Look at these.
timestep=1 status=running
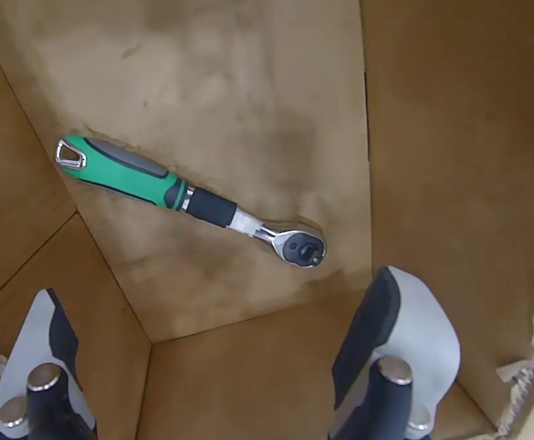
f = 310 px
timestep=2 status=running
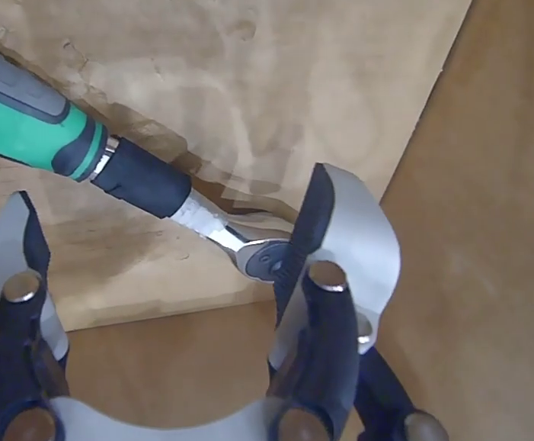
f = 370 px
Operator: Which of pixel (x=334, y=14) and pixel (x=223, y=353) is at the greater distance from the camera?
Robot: Pixel (x=223, y=353) is more distant.
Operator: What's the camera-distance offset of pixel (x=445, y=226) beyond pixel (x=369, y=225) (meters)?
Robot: 0.08 metres, approximately.
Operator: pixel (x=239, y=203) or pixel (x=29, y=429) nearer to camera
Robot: That would be pixel (x=29, y=429).
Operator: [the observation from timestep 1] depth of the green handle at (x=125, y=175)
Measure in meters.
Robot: Around 0.20 metres.
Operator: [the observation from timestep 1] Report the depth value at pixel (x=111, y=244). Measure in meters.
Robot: About 0.24 metres from the camera.
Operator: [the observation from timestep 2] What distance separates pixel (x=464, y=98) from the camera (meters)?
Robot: About 0.16 metres.
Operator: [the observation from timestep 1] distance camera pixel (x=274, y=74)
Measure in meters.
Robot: It's roughly 0.21 metres from the lens.
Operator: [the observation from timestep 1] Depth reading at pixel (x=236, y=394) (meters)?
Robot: 0.23 metres.
